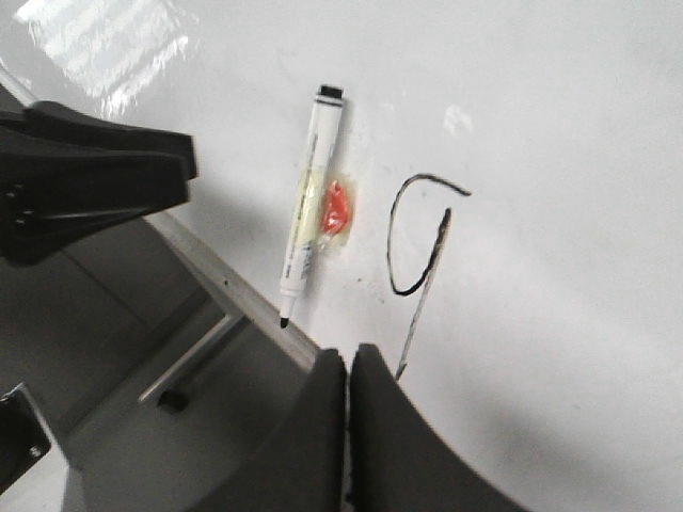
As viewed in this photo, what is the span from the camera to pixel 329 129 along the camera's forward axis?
29.2 centimetres

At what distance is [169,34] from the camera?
42.5 centimetres

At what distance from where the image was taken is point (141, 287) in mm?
1320

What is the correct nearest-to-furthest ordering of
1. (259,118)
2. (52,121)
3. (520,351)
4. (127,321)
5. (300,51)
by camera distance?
(52,121) → (520,351) → (300,51) → (259,118) → (127,321)

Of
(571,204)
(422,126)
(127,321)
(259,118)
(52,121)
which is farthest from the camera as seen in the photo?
(127,321)

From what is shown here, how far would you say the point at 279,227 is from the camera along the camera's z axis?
0.353 meters

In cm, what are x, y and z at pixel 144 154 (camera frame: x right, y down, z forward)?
(-8.0, -3.6, 21.0)

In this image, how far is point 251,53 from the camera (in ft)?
1.174

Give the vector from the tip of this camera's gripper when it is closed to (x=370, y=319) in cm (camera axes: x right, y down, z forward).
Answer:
(1.4, 1.2, 19.2)

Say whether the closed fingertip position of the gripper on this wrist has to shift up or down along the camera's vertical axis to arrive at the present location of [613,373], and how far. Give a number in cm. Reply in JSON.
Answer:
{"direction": "down", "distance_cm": 2.3}

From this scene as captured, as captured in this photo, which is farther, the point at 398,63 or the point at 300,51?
the point at 300,51

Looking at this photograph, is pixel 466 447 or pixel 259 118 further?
pixel 259 118

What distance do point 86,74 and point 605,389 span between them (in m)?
0.533

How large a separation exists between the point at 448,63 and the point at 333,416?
22.1 cm

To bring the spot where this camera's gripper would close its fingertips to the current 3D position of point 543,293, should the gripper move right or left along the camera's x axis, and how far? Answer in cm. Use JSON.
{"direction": "right", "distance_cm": 9.1}

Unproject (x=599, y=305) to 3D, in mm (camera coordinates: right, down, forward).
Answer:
(109, 26, 227)

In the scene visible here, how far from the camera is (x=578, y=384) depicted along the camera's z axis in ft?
0.773

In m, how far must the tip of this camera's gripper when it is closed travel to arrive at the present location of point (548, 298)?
0.155

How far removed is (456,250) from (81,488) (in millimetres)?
405

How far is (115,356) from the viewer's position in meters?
1.394

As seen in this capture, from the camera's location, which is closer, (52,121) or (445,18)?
(52,121)

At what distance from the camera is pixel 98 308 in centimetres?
127.3

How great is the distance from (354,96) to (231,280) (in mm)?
170

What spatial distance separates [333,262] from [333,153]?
67 millimetres

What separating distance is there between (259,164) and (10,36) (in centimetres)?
50.6

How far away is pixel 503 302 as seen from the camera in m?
0.256

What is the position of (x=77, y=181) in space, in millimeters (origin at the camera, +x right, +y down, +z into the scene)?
(-104, -25, 205)
